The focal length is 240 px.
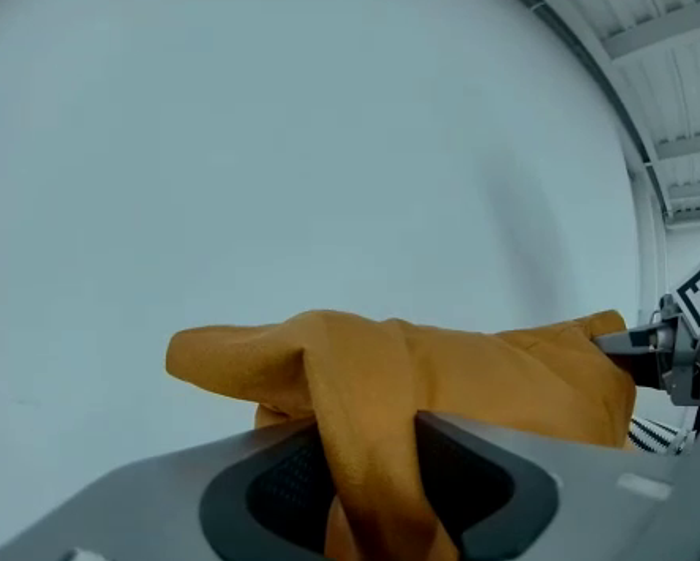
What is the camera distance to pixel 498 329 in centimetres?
40.9

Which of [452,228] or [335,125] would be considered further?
[452,228]

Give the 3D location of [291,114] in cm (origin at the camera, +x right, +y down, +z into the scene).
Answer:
(-9.1, -24.3, 31.9)

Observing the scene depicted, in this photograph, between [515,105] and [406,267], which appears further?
[515,105]

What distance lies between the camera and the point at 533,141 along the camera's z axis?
19.71 inches

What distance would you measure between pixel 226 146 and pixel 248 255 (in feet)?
0.50

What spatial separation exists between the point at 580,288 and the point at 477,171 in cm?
53.3

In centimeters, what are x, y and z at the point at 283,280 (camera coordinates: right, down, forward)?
(-8.4, -0.1, 30.4)

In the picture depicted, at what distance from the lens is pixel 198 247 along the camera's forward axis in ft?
0.91

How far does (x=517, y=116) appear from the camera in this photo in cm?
48.7

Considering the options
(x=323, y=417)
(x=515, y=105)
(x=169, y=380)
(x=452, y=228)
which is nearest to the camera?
(x=323, y=417)

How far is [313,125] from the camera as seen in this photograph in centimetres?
32.7

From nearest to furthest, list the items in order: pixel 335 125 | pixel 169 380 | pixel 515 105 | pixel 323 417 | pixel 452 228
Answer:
pixel 323 417 → pixel 169 380 → pixel 335 125 → pixel 452 228 → pixel 515 105

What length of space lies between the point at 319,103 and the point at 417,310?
0.36 metres

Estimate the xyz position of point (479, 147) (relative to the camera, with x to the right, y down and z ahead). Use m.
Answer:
(0.261, -0.287, 0.426)

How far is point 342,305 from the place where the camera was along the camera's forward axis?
0.33 metres

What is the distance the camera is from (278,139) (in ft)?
1.02

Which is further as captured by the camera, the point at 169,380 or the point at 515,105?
the point at 515,105

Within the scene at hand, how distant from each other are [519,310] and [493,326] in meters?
0.09

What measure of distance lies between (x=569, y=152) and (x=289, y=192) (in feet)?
3.07

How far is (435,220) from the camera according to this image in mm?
378

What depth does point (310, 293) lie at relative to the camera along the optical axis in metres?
0.31

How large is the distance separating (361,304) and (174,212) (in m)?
0.27
